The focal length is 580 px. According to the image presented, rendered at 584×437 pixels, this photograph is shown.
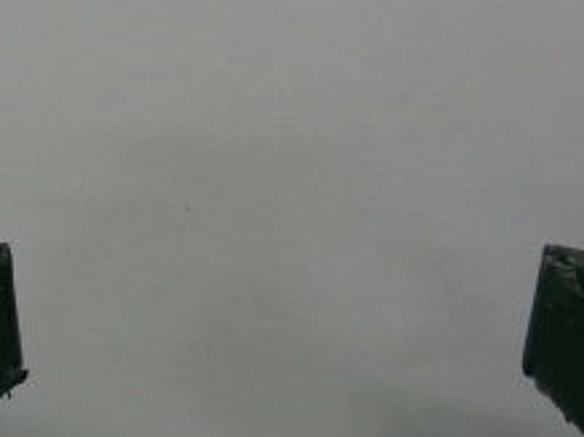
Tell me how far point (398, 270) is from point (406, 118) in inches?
2.04

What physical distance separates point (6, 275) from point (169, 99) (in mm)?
107

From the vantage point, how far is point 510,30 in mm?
203

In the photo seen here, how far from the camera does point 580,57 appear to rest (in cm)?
19.7

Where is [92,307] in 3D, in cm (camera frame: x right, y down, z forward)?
(-5.0, 2.2, 14.0)

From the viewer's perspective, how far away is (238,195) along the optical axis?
0.529 ft

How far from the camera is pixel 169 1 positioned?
207 mm

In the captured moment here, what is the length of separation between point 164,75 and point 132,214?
5.4cm

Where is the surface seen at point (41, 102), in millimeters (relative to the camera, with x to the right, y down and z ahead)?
(-80, -37, 178)

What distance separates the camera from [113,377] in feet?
0.429

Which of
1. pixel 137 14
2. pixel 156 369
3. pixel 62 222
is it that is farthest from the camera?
pixel 137 14

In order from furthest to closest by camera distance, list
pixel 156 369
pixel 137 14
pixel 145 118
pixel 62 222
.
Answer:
pixel 137 14 > pixel 145 118 > pixel 62 222 > pixel 156 369

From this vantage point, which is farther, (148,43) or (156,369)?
(148,43)

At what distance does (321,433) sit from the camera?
12.8 centimetres

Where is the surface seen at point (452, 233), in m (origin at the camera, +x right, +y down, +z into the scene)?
(0.041, 0.004, 0.158)

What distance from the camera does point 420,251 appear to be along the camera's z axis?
0.155 metres

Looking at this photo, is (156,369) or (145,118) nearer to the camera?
(156,369)

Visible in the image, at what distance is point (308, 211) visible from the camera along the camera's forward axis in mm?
160

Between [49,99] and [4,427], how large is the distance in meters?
0.103

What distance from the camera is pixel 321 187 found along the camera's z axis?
0.539 feet

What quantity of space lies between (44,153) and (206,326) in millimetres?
76

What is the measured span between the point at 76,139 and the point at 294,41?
79 millimetres

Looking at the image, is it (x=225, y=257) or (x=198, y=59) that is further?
(x=198, y=59)
